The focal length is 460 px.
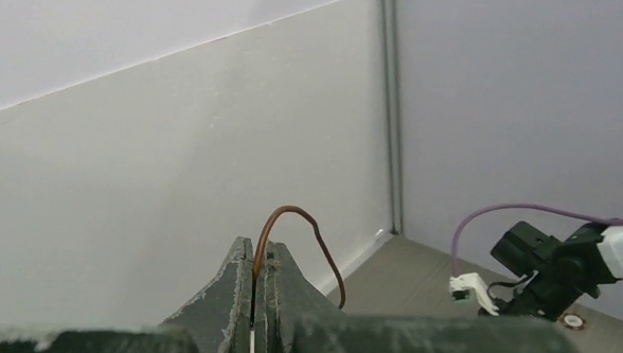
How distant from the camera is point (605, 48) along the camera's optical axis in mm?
751

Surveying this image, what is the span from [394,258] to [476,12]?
0.548m

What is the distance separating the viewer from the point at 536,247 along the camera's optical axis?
658 mm

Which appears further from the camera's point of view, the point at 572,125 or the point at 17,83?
the point at 572,125

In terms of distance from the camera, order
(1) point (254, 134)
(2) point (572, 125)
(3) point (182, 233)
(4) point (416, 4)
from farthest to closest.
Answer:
1. (4) point (416, 4)
2. (2) point (572, 125)
3. (1) point (254, 134)
4. (3) point (182, 233)

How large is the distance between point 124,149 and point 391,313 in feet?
2.025

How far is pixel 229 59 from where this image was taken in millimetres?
700

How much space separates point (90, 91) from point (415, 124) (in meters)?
0.702

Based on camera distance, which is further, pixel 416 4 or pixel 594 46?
pixel 416 4

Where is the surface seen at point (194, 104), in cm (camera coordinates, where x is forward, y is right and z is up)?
(67.4, -17.5, 10.7)

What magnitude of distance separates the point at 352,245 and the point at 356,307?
0.171 m

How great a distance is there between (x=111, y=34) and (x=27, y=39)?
0.100m

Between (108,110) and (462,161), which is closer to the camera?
(108,110)

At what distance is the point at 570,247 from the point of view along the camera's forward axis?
1.976ft

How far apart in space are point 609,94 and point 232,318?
86.3 cm

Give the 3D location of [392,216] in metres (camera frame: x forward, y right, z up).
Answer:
(1.186, 0.203, -0.103)

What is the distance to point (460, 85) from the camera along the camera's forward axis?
3.066 ft

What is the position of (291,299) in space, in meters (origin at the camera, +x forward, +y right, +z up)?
(0.091, -0.004, -0.025)

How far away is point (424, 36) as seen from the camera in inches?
36.98

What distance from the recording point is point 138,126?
2.019 feet

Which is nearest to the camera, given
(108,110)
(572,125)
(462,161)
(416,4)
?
(108,110)

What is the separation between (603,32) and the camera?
745 mm

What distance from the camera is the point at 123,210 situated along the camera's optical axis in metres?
0.630
